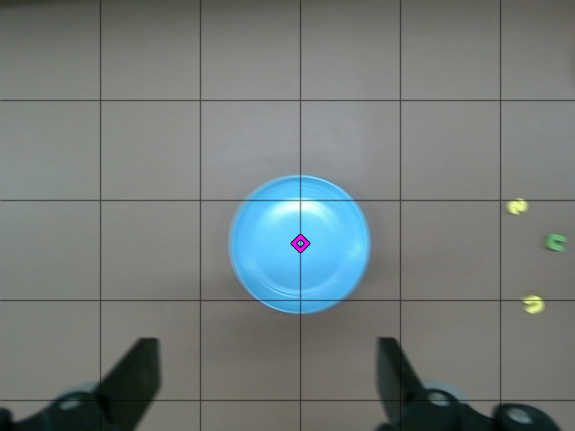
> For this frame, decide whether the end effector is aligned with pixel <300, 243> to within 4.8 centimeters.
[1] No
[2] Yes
2
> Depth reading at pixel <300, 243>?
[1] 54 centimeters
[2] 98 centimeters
1
